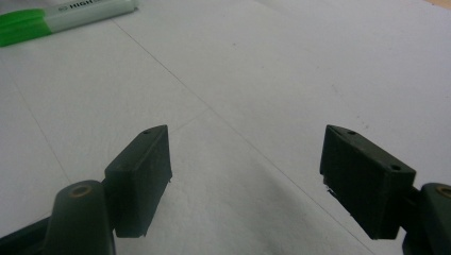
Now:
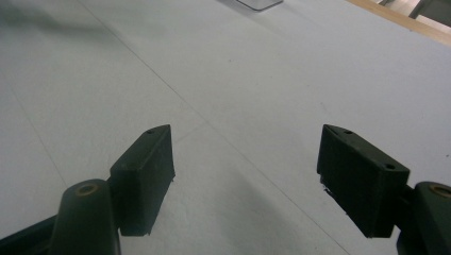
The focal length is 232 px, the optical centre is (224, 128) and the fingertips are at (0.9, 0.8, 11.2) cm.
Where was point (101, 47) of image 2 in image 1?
[101, 35]
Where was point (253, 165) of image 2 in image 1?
[259, 151]
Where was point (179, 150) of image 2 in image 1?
[180, 137]
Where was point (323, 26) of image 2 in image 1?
[334, 4]
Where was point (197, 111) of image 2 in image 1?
[199, 96]
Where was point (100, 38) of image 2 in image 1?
[100, 27]
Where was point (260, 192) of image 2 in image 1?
[265, 180]
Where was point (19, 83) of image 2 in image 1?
[20, 73]
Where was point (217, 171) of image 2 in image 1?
[220, 158]
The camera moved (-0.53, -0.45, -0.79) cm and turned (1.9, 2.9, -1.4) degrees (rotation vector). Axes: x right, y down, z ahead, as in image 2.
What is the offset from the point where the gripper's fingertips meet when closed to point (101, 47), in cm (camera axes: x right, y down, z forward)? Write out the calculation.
Same point in image 1: (101, 35)
Lens distortion: small
Corrected for the turn = (101, 35) rotated by (-1.9, -2.9, 1.4) degrees = (90, 38)
Parallax in x = 90 - 101 = -11 px
Pixels from centre = 90 - 224 = -134 px
Depth = (focal length × move right - pixels from centre × move ahead) / parallax = (232 × (-0.53) - (-134) × (-0.79)) / (-11) = (-122.96 - 105.86) / (-11) = -228.82 / (-11) = 20.8 cm
Right of the camera = (x - centre x) × depth / focal length = (101 - 224) × 20.8 / 232 = -11.0 cm
Down from the camera = (y - centre y) × depth / focal length = (47 - 128) × 20.8 / 232 = -7.3 cm
From the fingertips = (right, down, depth) - fingertips = (-11.0, -7.3, 20.8) - (0.9, 0.8, 11.2) = (-11.9, -8.1, 9.6) cm
Would the fingertips close on that exact spot? no
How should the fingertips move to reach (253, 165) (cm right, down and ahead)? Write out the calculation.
Same point in image 1: (259, 151)
Lens distortion: small
Corrected for the turn = (259, 151) rotated by (-1.9, -2.9, 1.4) degrees = (247, 159)
Parallax in x = 247 - 253 = -6 px, too small to triangulate
Estimated depth ≈ 15.0 cm
Right of the camera = (x - centre x) × depth / focal length = (253 - 224) × 15.0 / 232 = 1.9 cm
Down from the camera = (y - centre y) × depth / focal length = (165 - 128) × 15.0 / 232 = 2.4 cm
From the fingertips = (right, down, depth) - fingertips = (1.9, 2.4, 15.0) - (0.9, 0.8, 11.2) = (1.0, 1.6, 3.8) cm
Would the fingertips close on that exact spot? no
